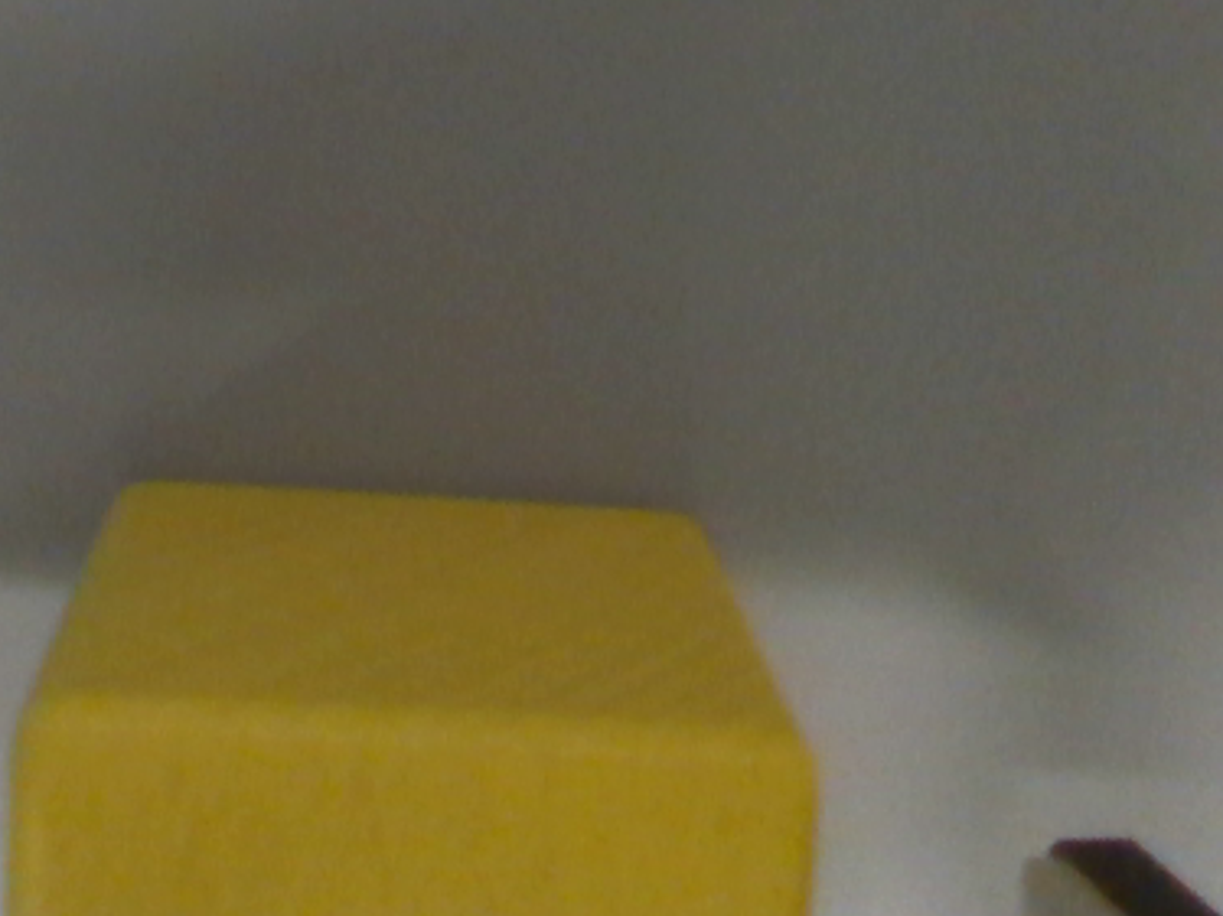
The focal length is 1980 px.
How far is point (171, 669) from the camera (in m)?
0.11
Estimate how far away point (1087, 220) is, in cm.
14.4
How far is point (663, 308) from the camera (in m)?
0.14
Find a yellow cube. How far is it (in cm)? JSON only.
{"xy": [327, 722], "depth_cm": 10.8}
